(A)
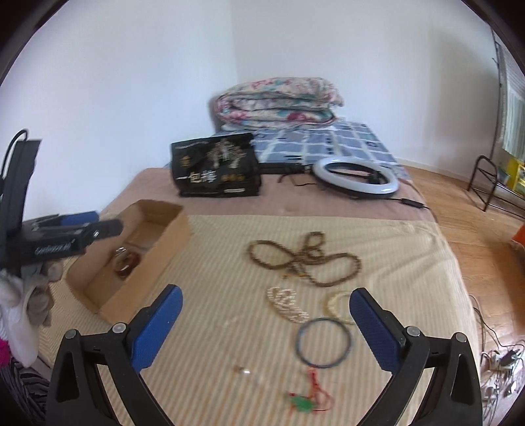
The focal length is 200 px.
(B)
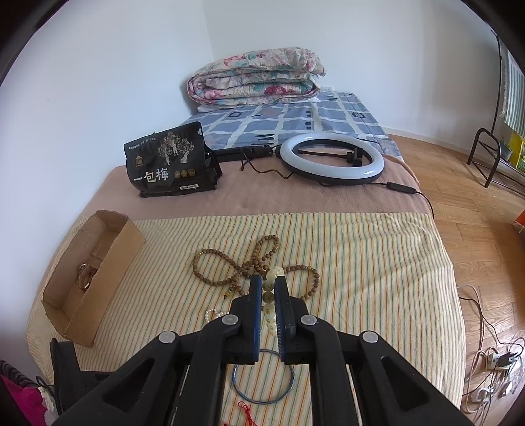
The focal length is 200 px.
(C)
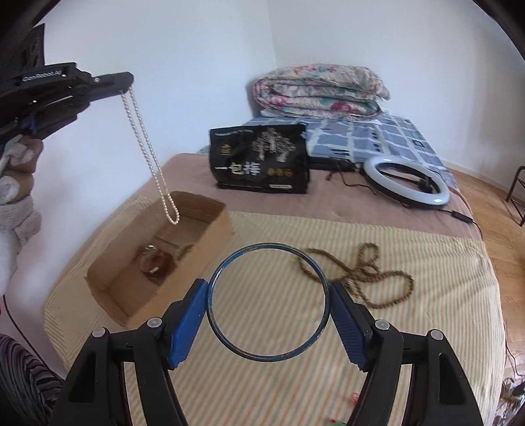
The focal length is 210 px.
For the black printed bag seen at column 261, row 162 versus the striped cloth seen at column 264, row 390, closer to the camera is the striped cloth.
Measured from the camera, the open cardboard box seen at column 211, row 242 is 313 mm away.
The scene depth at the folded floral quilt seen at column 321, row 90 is 933 mm.
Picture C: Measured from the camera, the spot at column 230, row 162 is 473 mm away.
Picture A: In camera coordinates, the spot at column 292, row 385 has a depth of 177 mm.
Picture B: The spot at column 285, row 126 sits 678 mm from the camera.
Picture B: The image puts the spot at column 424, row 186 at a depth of 828 mm.
